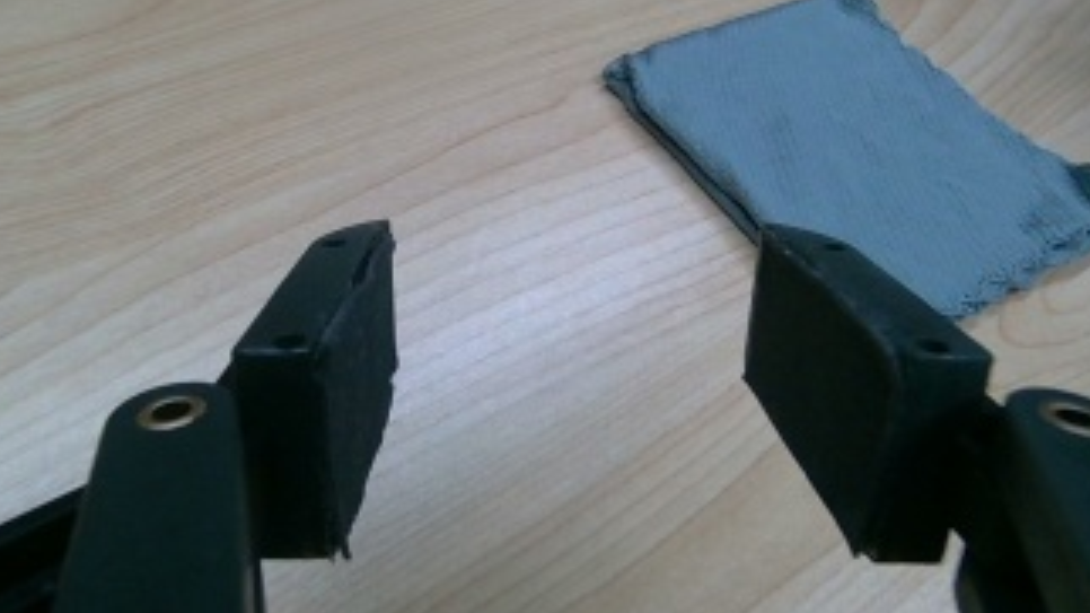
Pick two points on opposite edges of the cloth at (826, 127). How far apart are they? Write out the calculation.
Actual size ≈ 12.8 cm
Edge pixels: (700, 30), (1027, 283)
Apparent size = √((1027 - 700)² + (283 - 30)²) = 413 px
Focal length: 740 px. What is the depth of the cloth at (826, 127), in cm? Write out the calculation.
Depth = focal length × actual size / apparent size = 740 × 12.8 / 413 = 22.9 cm
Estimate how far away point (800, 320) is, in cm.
8.5
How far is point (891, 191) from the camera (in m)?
0.226
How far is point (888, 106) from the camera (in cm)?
25.1
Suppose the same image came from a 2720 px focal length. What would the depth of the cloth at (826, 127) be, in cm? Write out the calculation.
Depth = focal length × actual size / apparent size = 2720 × 12.8 / 413 = 84.3 cm
